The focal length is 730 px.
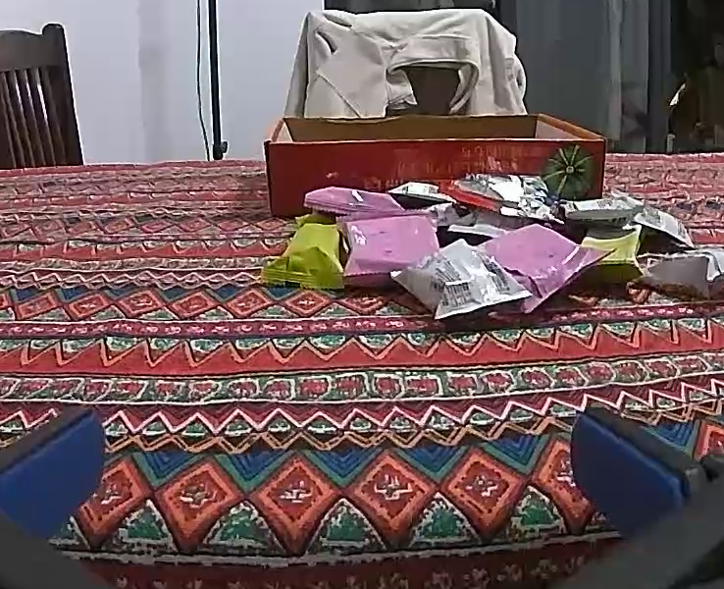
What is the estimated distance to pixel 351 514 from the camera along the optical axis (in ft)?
0.845

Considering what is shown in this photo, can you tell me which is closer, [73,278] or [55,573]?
[55,573]

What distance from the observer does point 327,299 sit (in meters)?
0.465

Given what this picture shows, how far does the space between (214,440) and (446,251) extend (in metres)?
0.199

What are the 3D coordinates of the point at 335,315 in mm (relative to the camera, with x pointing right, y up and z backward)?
(-16, -13, -439)

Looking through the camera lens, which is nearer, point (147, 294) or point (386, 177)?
point (147, 294)

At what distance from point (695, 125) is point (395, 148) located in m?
3.803

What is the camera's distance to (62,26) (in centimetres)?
143.2

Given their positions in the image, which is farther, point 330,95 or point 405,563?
point 330,95

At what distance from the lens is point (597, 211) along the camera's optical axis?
528mm

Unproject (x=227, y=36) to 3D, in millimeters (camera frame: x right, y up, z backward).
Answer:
(-410, 780, -2110)

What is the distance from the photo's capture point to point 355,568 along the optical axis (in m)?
0.249

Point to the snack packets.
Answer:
(484,248)

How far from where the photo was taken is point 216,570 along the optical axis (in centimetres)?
24.7

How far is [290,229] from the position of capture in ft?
2.091

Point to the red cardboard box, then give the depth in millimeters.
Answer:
[435,160], 670 millimeters

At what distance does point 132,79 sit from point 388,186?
1.618 meters

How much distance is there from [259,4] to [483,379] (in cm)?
199.3

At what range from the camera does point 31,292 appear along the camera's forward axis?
478 millimetres
